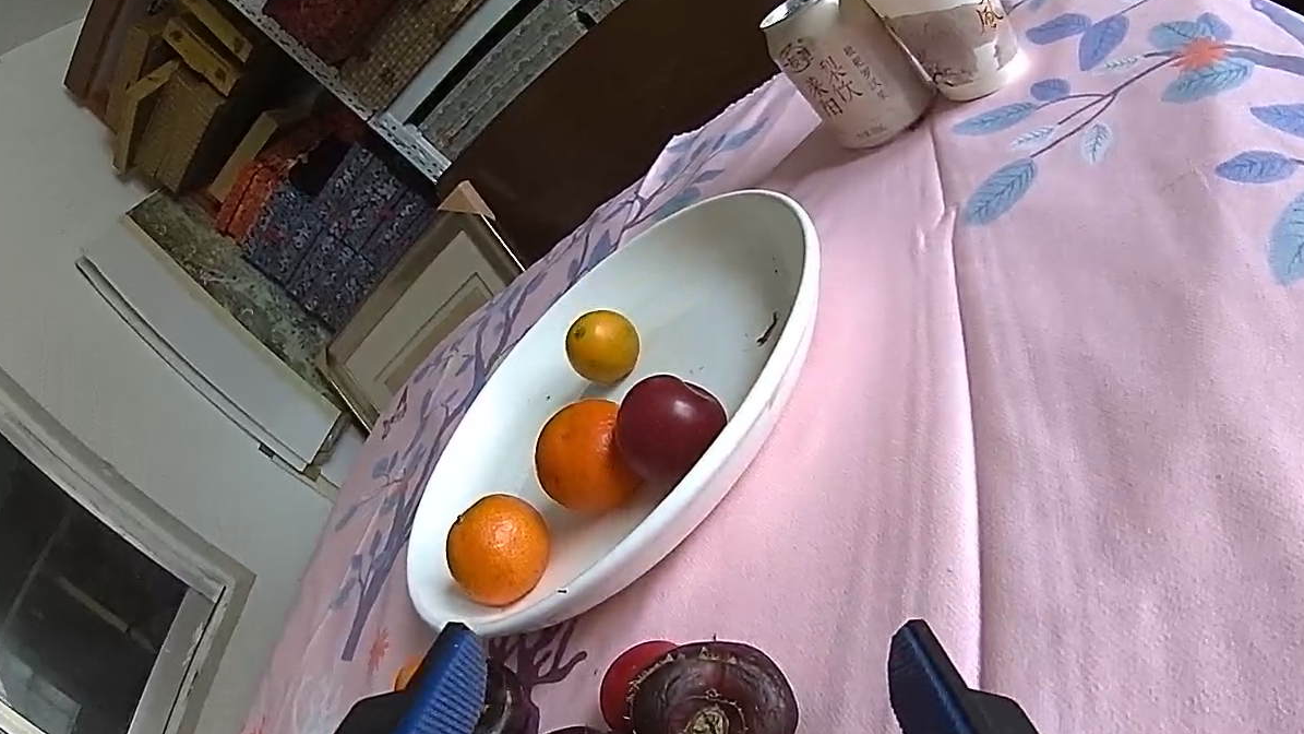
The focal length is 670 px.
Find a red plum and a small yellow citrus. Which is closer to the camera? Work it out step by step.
Red plum: pixel (670, 424), depth ≈ 23.0 cm
Small yellow citrus: pixel (602, 344), depth ≈ 32.8 cm
Comparison: 23.0 < 32.8
Answer: red plum
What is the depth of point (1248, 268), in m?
0.130
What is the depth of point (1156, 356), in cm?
14.4
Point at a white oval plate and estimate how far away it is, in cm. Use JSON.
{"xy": [685, 258], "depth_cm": 36.5}
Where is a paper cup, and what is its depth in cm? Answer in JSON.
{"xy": [942, 7], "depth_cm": 24.8}
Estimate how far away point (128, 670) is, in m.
1.172
